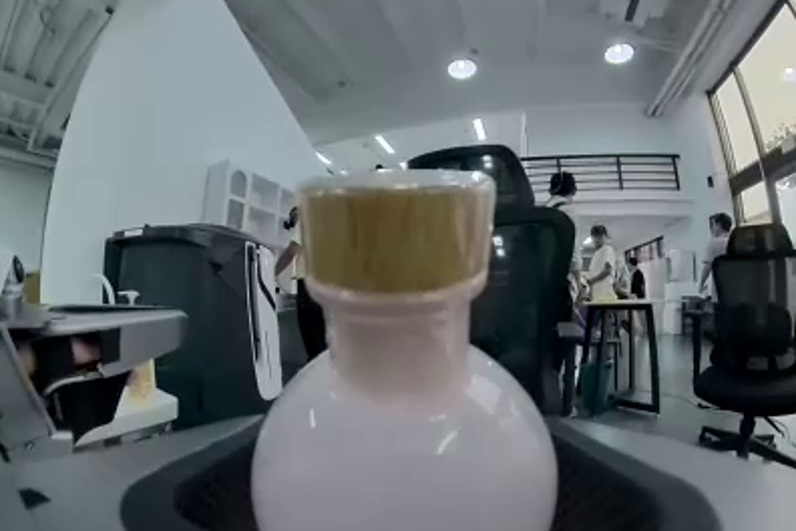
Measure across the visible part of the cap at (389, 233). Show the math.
Real size ≈ 3.4 cm
Endpoints: (302, 233), (491, 233)
Size in pixels = 491 - 302 = 189 px
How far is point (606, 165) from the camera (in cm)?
566.1
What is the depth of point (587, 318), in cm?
210.8
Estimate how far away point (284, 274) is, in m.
2.672
